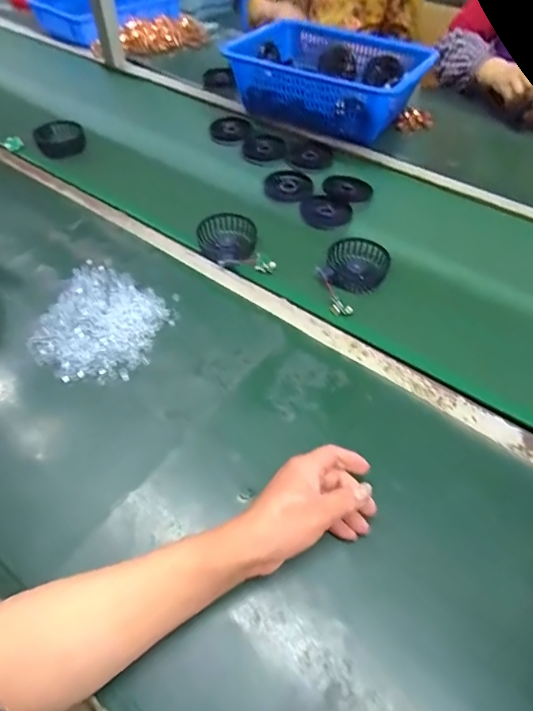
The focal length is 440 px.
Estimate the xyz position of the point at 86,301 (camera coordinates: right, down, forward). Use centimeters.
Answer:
(-23.5, -7.1, 57.4)

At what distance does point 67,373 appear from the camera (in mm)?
512

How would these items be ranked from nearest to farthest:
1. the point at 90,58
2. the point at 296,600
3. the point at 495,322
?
1. the point at 296,600
2. the point at 495,322
3. the point at 90,58

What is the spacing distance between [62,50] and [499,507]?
1.390m

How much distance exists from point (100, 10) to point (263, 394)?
101.8 centimetres

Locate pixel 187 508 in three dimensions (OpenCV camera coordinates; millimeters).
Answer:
(-77, 150, 429)

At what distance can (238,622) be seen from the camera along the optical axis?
363 millimetres

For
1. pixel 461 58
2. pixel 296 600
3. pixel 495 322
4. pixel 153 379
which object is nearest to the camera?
pixel 296 600

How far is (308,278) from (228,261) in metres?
0.182

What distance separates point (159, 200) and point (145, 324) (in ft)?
1.402

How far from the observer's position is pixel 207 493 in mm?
439

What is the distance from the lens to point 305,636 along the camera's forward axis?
1.199 feet

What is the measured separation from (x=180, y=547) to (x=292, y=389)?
220mm

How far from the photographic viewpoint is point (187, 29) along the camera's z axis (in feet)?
3.827

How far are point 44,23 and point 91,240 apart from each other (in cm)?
92.0

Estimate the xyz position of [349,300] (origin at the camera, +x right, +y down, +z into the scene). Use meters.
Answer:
(0.138, -0.092, 0.726)

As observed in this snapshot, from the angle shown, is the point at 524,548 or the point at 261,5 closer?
the point at 524,548

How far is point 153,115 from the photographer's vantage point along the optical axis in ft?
3.927

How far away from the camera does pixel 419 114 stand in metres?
0.909

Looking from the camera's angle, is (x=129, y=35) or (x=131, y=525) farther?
(x=129, y=35)

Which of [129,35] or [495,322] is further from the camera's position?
[129,35]

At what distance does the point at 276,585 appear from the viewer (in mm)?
388

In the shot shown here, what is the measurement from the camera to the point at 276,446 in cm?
46.9
